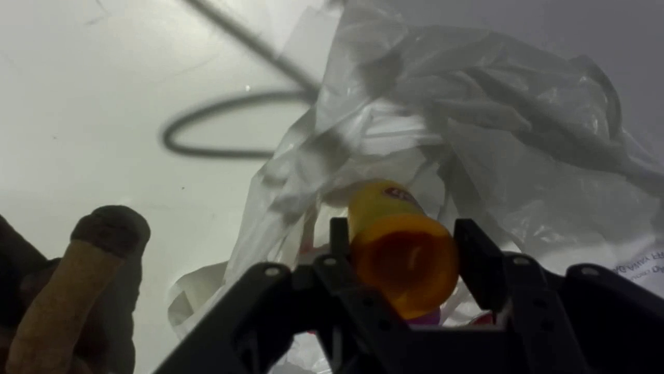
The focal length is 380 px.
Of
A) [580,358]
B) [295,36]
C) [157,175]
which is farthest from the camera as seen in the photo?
[157,175]

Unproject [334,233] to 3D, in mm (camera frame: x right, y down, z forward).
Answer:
(0, 17, 149)

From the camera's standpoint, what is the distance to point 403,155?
200mm

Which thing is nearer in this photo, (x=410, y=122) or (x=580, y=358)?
(x=580, y=358)

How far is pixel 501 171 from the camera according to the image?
19.8cm

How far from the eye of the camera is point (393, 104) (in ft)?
0.610

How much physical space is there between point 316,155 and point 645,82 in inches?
6.81

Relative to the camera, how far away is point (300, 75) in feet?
0.612

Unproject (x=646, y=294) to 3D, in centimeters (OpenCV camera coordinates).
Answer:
(8.8, 3.0, 10.7)

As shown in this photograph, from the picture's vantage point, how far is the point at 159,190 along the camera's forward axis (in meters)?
0.212

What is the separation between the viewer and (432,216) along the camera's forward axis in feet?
0.708

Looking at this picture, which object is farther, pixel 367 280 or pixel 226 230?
pixel 226 230

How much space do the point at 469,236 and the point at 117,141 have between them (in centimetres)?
17.8

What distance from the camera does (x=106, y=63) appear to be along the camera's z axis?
181mm

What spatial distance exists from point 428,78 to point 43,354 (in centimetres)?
22.4

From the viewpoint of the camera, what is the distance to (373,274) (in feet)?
0.518

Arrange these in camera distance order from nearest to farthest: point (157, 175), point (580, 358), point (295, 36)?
point (580, 358), point (295, 36), point (157, 175)

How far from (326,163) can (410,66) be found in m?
0.062

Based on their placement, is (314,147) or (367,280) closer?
(367,280)

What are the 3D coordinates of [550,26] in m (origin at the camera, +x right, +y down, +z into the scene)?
(0.103, -0.077, 0.181)

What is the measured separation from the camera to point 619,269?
201 millimetres

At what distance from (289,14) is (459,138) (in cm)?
10.2
